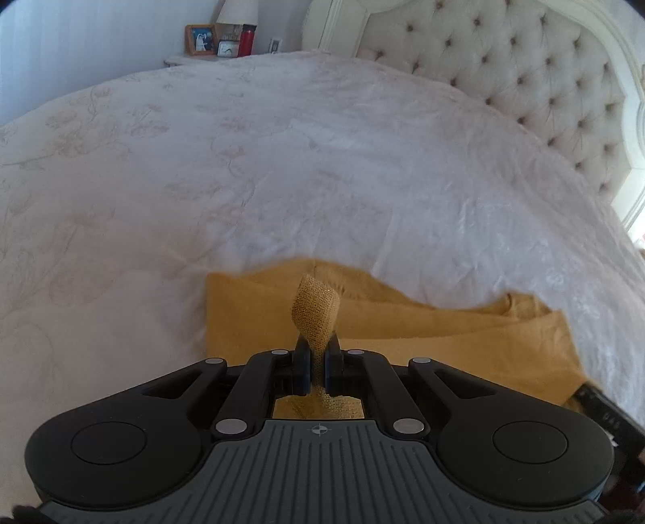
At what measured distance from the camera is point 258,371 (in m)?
0.089

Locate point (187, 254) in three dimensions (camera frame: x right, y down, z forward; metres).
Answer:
(-0.106, -0.013, 0.226)

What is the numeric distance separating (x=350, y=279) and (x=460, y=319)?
4.42 inches

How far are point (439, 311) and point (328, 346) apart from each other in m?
0.172

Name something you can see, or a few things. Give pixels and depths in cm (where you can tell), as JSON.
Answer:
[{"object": "white bedspread", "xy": [306, 161], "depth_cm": 37.2}, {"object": "white-topped nightstand", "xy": [181, 61]}, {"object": "white-shaded lamp", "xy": [238, 11]}, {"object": "red bottle", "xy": [247, 40], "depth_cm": 93.3}]

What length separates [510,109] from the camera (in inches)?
33.55

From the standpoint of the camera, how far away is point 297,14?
1.010 meters

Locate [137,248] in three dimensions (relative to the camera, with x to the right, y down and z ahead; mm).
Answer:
(-149, -18, 215)

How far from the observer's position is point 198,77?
1.590 ft

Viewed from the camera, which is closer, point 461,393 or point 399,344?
point 461,393

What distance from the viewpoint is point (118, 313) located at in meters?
0.178

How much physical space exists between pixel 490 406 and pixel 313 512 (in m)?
0.051

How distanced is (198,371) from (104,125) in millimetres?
431

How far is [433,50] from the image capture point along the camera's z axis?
85.5 centimetres

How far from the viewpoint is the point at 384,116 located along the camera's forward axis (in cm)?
63.6

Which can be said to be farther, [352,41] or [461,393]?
[352,41]

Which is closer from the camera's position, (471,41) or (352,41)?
(471,41)

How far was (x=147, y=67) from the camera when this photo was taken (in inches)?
37.21
